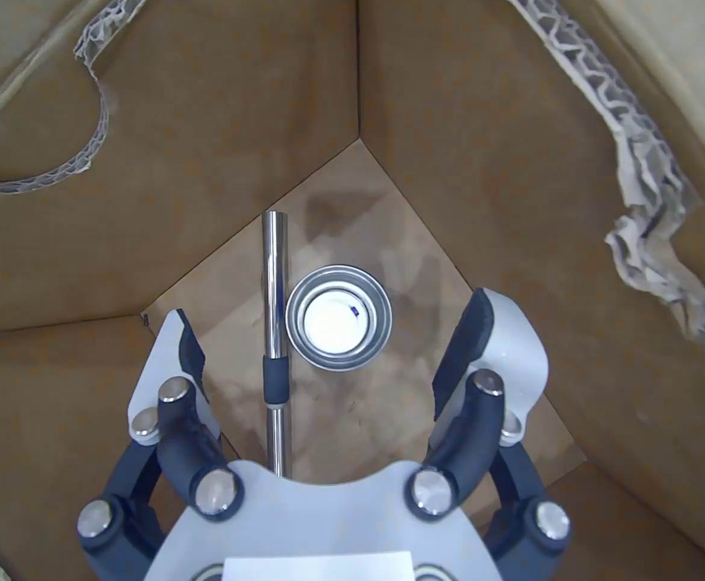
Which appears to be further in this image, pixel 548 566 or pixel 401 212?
pixel 401 212

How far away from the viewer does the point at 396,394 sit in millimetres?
221

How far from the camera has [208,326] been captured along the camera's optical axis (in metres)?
0.225

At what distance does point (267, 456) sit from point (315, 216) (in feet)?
0.596

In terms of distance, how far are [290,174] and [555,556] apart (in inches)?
8.44

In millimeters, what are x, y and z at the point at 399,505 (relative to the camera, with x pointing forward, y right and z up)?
(63, 10, -46)

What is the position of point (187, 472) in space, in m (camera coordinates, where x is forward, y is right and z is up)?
(0.065, -0.037, -0.041)

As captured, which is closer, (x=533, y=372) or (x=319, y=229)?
(x=533, y=372)

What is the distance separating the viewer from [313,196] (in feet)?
0.699

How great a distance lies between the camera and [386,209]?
0.208 meters

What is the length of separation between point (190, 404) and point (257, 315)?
143 mm

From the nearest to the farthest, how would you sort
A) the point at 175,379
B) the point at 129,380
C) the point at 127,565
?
the point at 127,565, the point at 175,379, the point at 129,380

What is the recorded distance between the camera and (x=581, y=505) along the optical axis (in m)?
0.188

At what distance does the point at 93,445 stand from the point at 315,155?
213mm

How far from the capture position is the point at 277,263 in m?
0.204

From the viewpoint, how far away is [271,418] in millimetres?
214

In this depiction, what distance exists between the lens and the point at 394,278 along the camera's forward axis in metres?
0.212

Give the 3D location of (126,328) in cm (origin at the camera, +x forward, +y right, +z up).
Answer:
(21.1, -17.0, -3.0)

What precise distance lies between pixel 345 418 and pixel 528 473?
0.165 meters

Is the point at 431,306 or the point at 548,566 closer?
the point at 548,566

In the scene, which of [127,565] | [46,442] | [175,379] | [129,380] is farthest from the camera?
[129,380]

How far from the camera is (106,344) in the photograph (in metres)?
0.187

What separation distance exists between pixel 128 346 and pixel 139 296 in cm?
3.7
